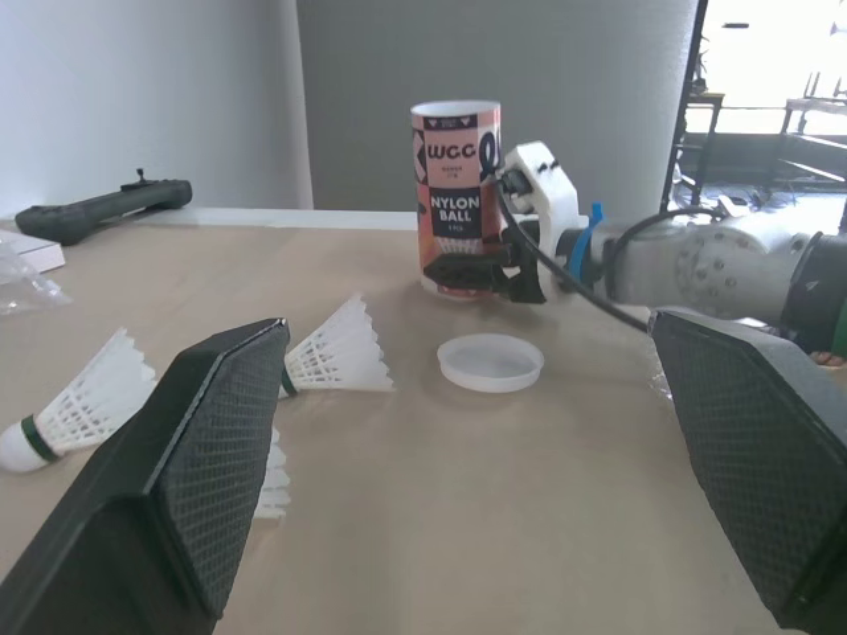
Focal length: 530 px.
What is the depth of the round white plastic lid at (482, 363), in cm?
34.5
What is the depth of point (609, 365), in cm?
34.2
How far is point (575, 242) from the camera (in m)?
0.372
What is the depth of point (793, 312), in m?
0.287
